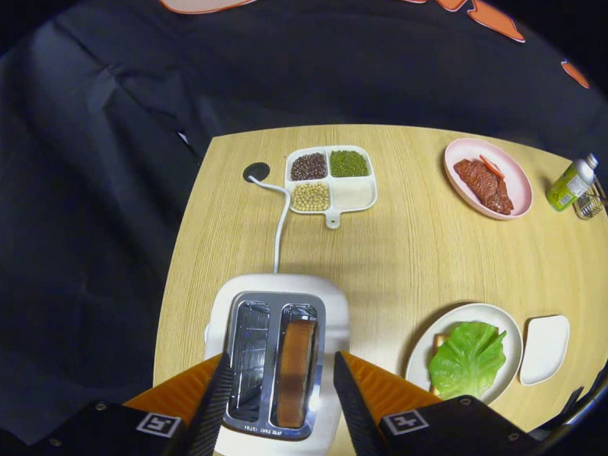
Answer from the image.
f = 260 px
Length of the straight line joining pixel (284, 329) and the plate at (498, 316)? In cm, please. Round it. Close to 33 cm.
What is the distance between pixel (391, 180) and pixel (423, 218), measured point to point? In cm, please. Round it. Roughly 11 cm.
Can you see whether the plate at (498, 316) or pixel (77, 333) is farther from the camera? That's pixel (77, 333).
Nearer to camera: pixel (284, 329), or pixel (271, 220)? Pixel (284, 329).
